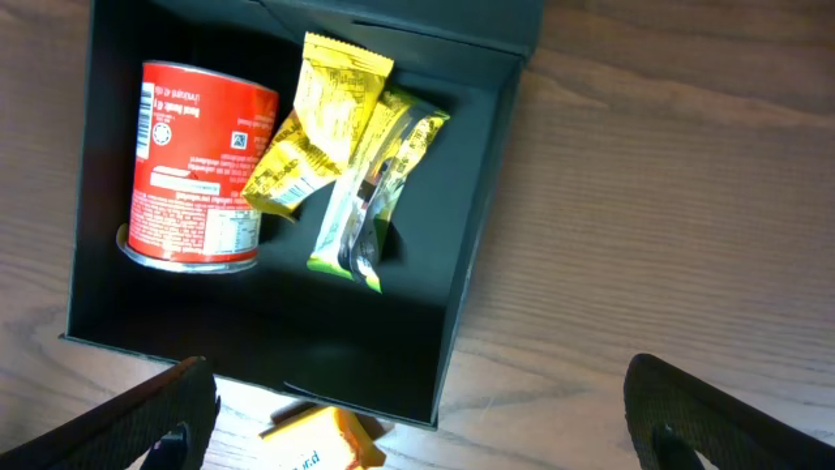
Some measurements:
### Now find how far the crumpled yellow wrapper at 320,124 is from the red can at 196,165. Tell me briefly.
Close to 0.064 meters.

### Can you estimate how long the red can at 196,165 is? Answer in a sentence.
It's about 0.099 meters long.

